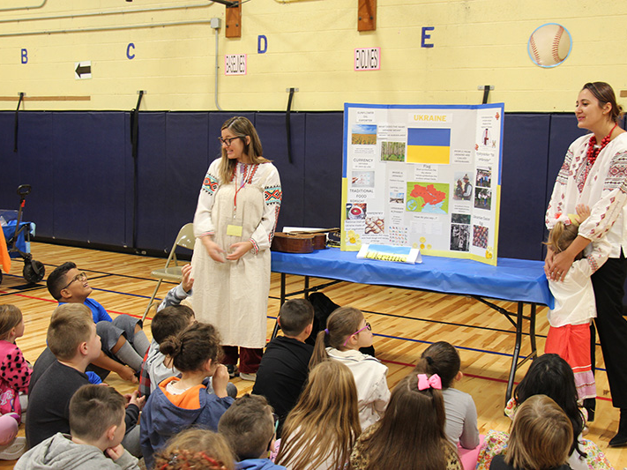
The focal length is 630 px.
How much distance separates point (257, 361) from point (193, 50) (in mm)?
5334

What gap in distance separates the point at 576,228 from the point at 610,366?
720mm

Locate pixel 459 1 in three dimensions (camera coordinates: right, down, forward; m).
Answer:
(1.52, -2.43, 6.52)

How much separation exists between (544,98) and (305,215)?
116 inches

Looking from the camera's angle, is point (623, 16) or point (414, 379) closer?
point (414, 379)

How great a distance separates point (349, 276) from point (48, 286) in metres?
1.78

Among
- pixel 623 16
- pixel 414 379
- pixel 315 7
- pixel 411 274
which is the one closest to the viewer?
pixel 414 379

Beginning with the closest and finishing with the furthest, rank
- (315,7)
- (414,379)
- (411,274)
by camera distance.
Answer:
(414,379)
(411,274)
(315,7)

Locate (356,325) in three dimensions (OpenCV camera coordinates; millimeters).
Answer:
(195, 409, 2820)

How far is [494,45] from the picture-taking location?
6388 millimetres

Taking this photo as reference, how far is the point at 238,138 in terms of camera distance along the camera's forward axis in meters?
3.90

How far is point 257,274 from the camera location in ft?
12.9

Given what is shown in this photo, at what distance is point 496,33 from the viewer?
20.9 ft

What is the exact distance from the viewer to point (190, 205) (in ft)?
27.1

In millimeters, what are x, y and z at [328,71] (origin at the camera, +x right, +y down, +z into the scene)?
(175, -1910, 7328)

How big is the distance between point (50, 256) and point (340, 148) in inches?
168

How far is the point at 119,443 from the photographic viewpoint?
2207mm

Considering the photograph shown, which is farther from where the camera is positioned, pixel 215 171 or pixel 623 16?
pixel 623 16

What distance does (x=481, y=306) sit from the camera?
6.25 m

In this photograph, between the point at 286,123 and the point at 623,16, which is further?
the point at 286,123

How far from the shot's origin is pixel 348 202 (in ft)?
13.8

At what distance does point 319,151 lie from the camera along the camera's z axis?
734 centimetres

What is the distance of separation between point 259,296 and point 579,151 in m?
2.04
